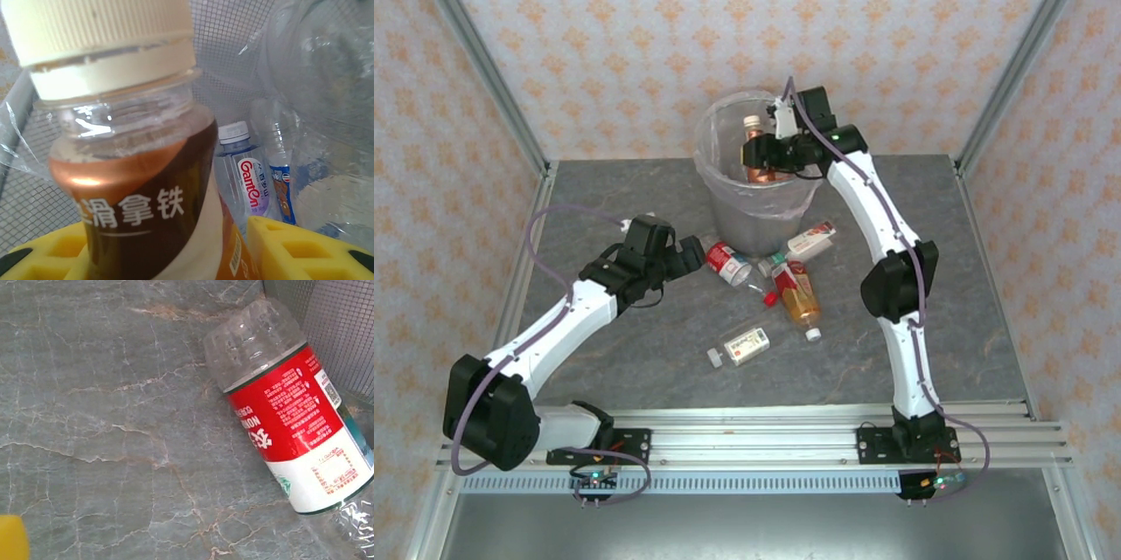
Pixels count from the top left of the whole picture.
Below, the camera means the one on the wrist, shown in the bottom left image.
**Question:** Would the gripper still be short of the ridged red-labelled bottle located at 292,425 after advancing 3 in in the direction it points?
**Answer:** yes

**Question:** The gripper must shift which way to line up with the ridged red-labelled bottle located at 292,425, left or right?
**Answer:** It's right for the ridged red-labelled bottle located at 292,425.

